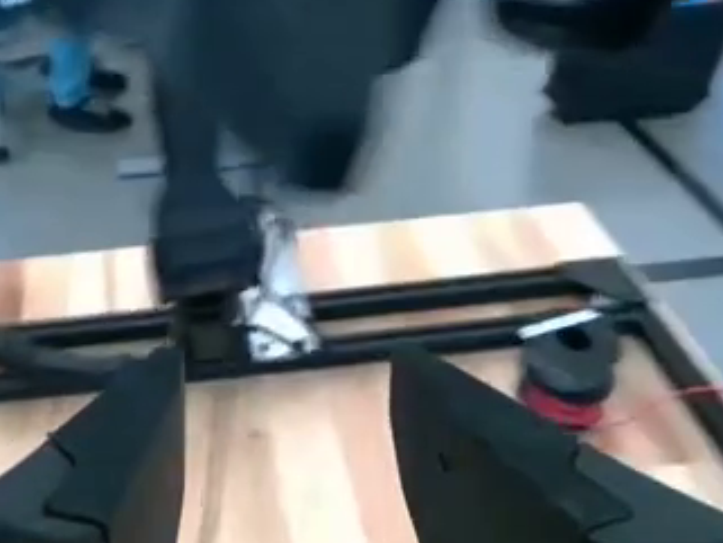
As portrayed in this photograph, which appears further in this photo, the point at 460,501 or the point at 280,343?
the point at 280,343

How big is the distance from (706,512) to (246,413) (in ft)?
1.76

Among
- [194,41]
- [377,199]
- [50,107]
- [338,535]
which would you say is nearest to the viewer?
[194,41]

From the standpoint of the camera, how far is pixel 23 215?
6.685ft

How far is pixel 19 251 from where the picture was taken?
191.3 centimetres

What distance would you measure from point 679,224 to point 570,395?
1.76 meters

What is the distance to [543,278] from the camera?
2.269 feet

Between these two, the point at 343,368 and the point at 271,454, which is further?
the point at 343,368

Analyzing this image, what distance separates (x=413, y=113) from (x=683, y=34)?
0.84 m

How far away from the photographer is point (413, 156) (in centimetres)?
239.6

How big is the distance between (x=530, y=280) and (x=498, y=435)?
2.040ft

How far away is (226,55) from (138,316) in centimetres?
55.9

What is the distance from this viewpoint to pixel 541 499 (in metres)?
0.07

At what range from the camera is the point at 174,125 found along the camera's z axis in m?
0.49

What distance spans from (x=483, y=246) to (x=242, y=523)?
37.2cm

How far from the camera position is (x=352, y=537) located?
1.672 feet

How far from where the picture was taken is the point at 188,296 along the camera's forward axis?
54.6 centimetres

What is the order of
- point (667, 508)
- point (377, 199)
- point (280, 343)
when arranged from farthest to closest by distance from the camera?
point (377, 199), point (280, 343), point (667, 508)

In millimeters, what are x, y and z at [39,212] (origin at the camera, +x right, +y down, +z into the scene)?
(-960, -175, 2052)

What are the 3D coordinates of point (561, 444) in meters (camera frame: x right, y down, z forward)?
(0.020, 0.018, 0.080)

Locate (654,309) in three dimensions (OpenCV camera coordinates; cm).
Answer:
(24.5, 3.2, 67.4)

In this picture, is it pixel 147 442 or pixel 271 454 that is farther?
pixel 271 454

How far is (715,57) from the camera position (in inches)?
98.32
